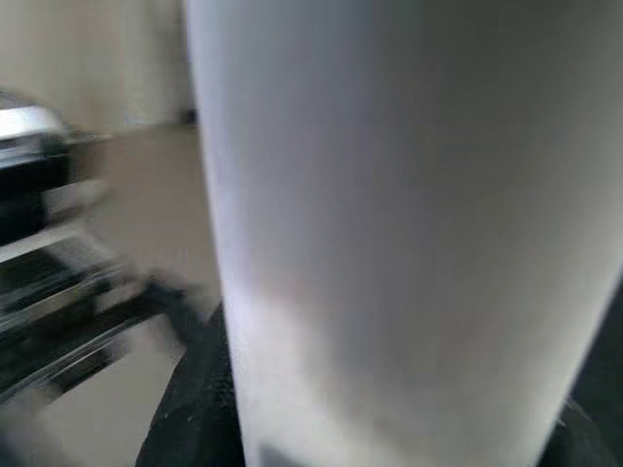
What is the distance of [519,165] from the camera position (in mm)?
45

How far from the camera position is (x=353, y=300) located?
0.172ft

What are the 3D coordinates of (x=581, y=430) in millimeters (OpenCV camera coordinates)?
(44, 33, 66)

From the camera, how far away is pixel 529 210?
0.047 meters

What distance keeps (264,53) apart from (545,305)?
4.8 cm

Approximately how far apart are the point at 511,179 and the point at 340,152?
0.020 meters

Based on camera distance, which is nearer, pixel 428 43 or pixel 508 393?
pixel 428 43

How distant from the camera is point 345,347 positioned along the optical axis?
0.056m

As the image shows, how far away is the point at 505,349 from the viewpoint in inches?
2.19

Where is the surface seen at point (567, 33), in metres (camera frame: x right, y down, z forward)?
(0.025, -0.020, 0.039)

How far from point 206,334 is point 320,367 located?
25mm

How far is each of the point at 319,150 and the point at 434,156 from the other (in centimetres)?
1.3

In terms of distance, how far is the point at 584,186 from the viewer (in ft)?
0.152

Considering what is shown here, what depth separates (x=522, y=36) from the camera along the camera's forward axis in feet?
0.126

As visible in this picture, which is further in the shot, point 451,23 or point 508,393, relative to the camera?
point 508,393

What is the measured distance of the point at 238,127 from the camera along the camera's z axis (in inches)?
1.91

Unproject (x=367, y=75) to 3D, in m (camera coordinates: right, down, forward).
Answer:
(0.005, -0.016, 0.040)

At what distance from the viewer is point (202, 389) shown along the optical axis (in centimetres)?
6.3

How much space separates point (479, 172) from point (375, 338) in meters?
0.026
